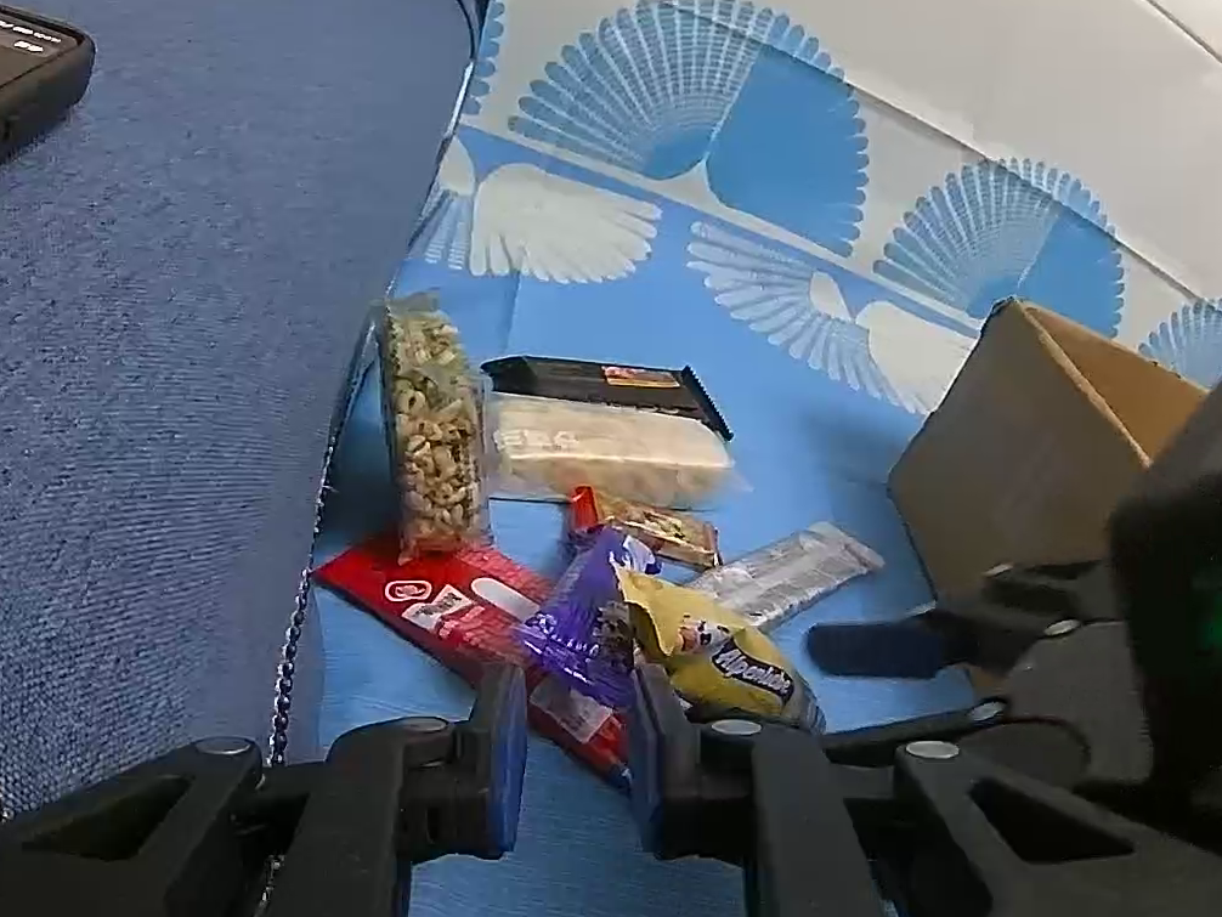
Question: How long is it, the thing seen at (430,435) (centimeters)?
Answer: 8.9 centimetres

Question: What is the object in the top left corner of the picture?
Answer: It is a dark device that resembles a mobile phone, only partly in view.

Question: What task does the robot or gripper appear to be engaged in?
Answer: Picking up packaged items

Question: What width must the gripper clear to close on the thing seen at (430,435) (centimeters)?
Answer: 2.9 centimetres

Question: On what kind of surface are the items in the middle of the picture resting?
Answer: A blue patterned covering

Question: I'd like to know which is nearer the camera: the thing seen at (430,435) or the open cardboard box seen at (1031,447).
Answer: the thing seen at (430,435)

